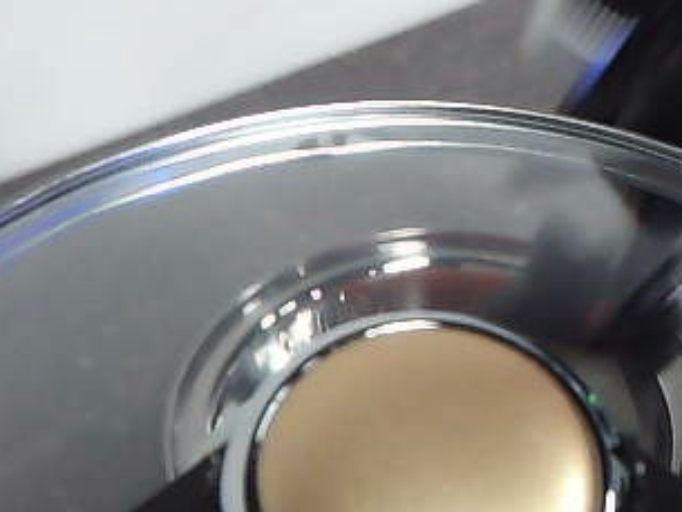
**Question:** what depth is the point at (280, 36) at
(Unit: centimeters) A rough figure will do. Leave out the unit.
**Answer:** 94

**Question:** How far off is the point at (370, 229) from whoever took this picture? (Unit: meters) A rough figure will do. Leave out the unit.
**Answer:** 0.20

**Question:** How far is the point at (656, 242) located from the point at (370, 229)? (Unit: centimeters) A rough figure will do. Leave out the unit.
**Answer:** 6

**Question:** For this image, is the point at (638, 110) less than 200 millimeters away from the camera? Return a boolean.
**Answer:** False

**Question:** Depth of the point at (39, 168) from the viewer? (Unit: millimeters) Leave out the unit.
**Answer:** 864

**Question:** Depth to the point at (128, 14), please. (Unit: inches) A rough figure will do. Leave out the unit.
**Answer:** 33

